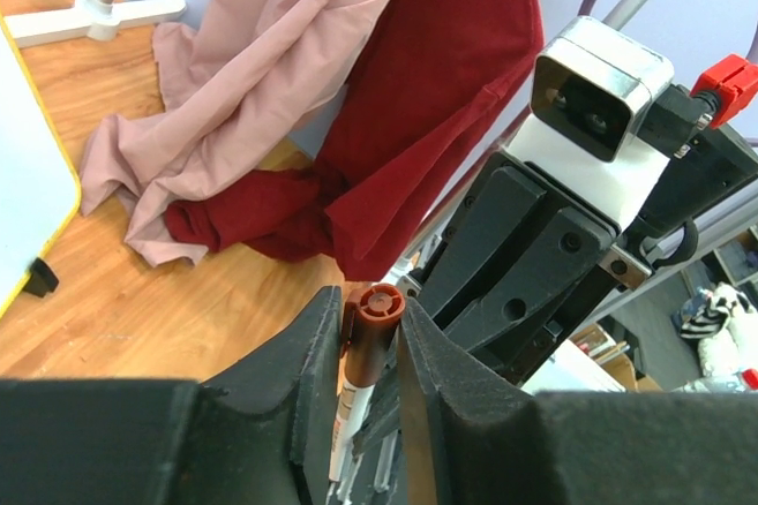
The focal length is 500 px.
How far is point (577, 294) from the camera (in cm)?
21.1
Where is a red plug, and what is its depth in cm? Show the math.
Location: (727, 84)
Endpoints: (714, 63), (745, 108)
Size in the image = √((745 - 714)² + (108 - 63)²) = 55 px
True size ≈ 2.0 cm
Depth = focal length · true size / size in the image = 500 · 2.0 / 55 = 18.2 cm
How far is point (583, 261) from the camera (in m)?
0.18
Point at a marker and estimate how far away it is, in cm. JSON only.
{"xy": [374, 326], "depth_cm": 13.2}
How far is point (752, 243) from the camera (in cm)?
470.0
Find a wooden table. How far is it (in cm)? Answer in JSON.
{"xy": [136, 314], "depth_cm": 46.1}
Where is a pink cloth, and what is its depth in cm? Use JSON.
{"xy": [230, 96], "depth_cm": 42.9}
